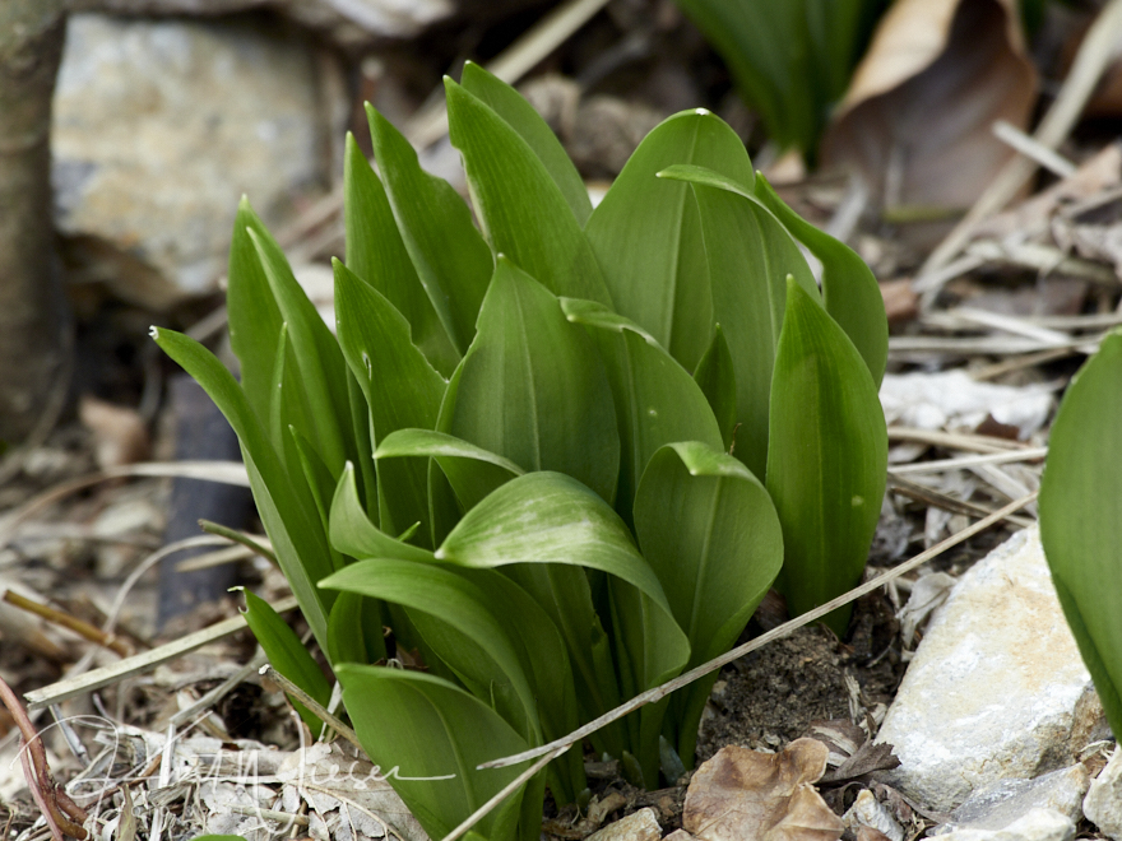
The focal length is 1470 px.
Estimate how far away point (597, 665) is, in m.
0.407
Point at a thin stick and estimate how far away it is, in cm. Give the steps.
Position in the image: (760, 641)
Edges: (481, 767), (1035, 496)
Size in the image = √((1035 - 481)² + (767 - 496)²) = 617 px
Physical size ≈ 16.8 cm
Depth = focal length × physical size / size in the image = 1470 × 16.8 / 617 = 40.0 cm
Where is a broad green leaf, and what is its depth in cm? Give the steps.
Position in the image: (824, 458)
Edges: (816, 302), (839, 636)
Size in the image = √((839 - 816)² + (636 - 302)²) = 335 px
Physical size ≈ 9.1 cm
Depth = focal length × physical size / size in the image = 1470 × 9.1 / 335 = 39.9 cm
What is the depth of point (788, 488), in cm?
40.1
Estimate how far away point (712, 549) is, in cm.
39.2
